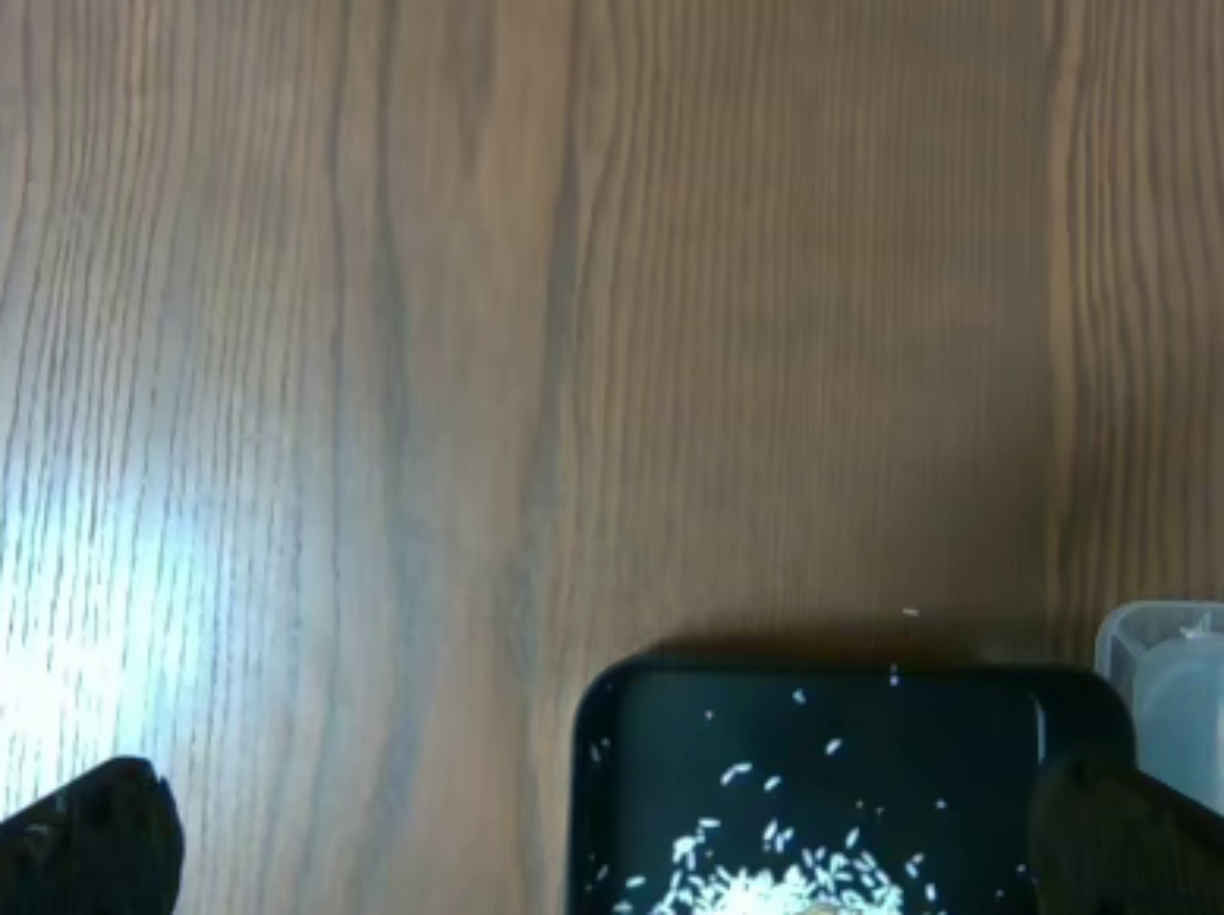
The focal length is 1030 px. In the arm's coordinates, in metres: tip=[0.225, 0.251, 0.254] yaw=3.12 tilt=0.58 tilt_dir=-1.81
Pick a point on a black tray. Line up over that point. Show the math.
Black tray: pixel (948, 734)
Spot straight below the gripper: (484, 628)
Offset right in the image ≈ 0.168 m
Offset up in the image ≈ -0.038 m
Image right, in the arm's axes = (cos(yaw), sin(yaw)) = (cos(3.12), sin(3.12)) = (-1.000, 0.022)
Image up, in the arm's axes = (-sin(yaw), cos(yaw)) = (-0.022, -1.000)
Move = offset right · image right + offset up · image up = 0.168 · (-1.000, 0.022) + (-0.038) · (-0.022, -1.000) = (-0.167, 0.042) m
New position = tip + move = (0.225, 0.251) + (-0.167, 0.042) = (0.058, 0.293) m
Length of the move = √((-0.167)² + 0.042²) = 0.172 m
Lined up before the move (within 0.02 m)? 0.172 ≥ 0.02, so no
